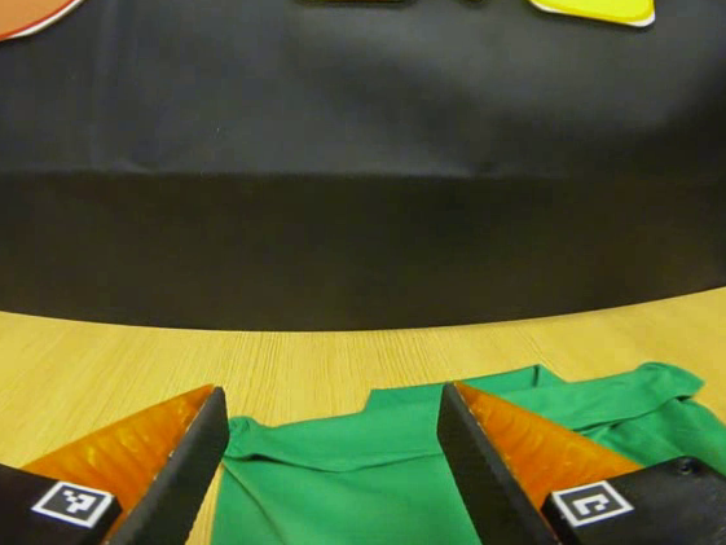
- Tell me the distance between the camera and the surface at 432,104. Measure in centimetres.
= 28.6
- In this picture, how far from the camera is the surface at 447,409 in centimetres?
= 13.8
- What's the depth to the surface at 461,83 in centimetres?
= 28.1
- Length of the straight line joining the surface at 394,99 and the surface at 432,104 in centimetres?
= 3.1
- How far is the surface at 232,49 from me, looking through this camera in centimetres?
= 25.1
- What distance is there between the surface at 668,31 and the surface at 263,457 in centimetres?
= 58.2
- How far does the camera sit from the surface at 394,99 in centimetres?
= 28.1
